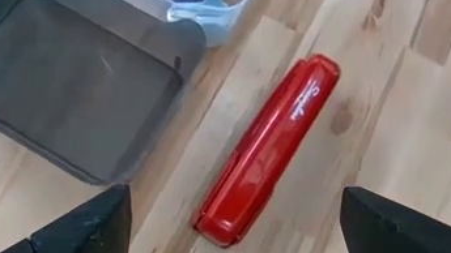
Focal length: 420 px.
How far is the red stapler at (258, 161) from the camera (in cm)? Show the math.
Physical size ≈ 16.7 cm
Edges: (212, 240), (322, 55)
Size in pixels = sqrt((322 - 212)^2 + (240 - 55)^2) = 215 px
Distance = focal length * physical size / size in pixels = 420 * 16.7 / 215 = 32.6 cm
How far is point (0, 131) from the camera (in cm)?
35.5
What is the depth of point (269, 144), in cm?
31.5
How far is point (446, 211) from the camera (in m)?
0.370
